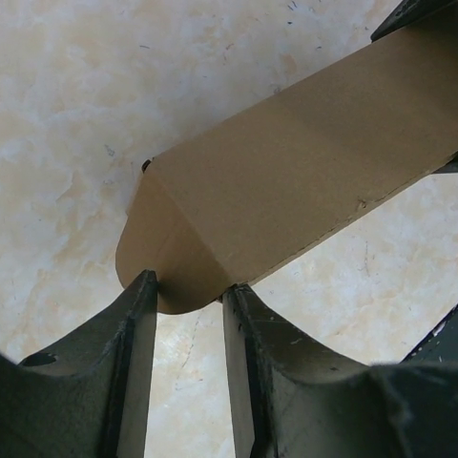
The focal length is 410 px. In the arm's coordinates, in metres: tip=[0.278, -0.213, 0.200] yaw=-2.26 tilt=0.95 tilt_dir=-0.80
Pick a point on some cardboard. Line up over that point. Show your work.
Cardboard: pixel (251, 191)
Where the gripper would land: (188, 282)
Error right in the picture ≈ 0.019 m
Error up in the picture ≈ 0.032 m
Picture right, in the arm's axes = (cos(yaw), sin(yaw)) = (cos(-2.26), sin(-2.26)) = (-0.636, -0.772)
Picture up, in the arm's axes = (-sin(yaw), cos(yaw)) = (0.772, -0.636)
Move = error right * picture right + error up * picture up = 0.019 * (-0.636, -0.772) + 0.032 * (0.772, -0.636) = (0.013, -0.035) m
New position = tip + move = (0.278, -0.213) + (0.013, -0.035) = (0.291, -0.248) m
Length of the move = sqrt(0.013^2 + (-0.035)^2) = 0.037 m
Lined up before moving (within 0.02 m)? 0.037 >= 0.02, so no
